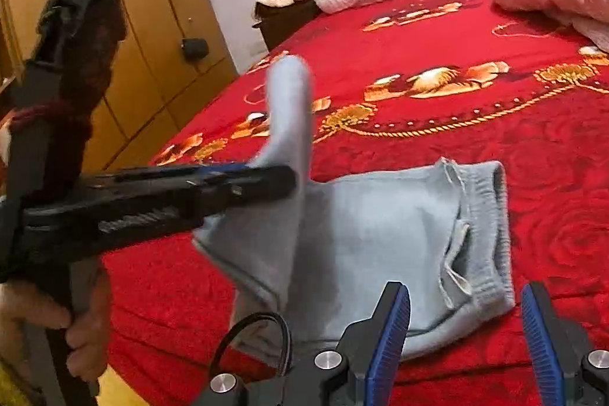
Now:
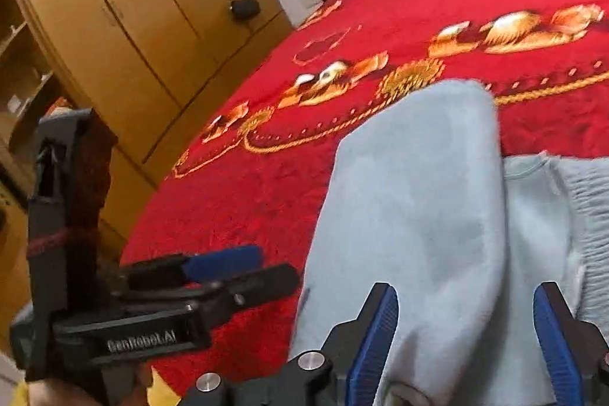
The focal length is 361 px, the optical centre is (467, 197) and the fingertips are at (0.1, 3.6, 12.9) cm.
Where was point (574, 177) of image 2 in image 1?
[464, 174]
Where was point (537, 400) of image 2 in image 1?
[438, 316]
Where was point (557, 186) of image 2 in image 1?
[451, 179]
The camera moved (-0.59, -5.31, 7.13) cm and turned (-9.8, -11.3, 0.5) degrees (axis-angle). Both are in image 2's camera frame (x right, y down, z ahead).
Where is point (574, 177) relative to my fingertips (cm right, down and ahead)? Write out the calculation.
Match in image 1: (464, 174)
Lens distortion: small
Without the rotation = (464, 174) rotated by (9.8, 11.3, -0.5) degrees = (537, 109)
Parallax in y = 109 - 177 = -68 px
Pixels from centre = 109 - 197 = -88 px
Depth = (focal length · move down - pixels from centre · move ahead) / parallax = (361 · (-5.31) - (-88) · 7.13) / (-68) = (-1916.91 - (-627.44)) / (-68) = -1289.47 / (-68) = 19.0 cm
Right of the camera ≈ 5.8 cm
Down from the camera ≈ -1.1 cm
From the fingertips = (right, down, depth) - fingertips = (5.8, -1.1, 19.0) - (0.1, 3.6, 12.9) = (5.7, -4.7, 6.1) cm
If I closed now, would that point be between the fingertips? no
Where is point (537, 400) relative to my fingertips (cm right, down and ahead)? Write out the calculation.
Match in image 1: (438, 316)
Lens distortion: too large to triangulate
Estimated depth ≈ 13.8 cm
Right of the camera ≈ 3.1 cm
Down from the camera ≈ 8.9 cm
From the fingertips = (right, down, depth) - fingertips = (3.1, 8.9, 13.8) - (0.1, 3.6, 12.9) = (3.0, 5.3, 0.9) cm
If I closed now, would that point be between the fingertips? no
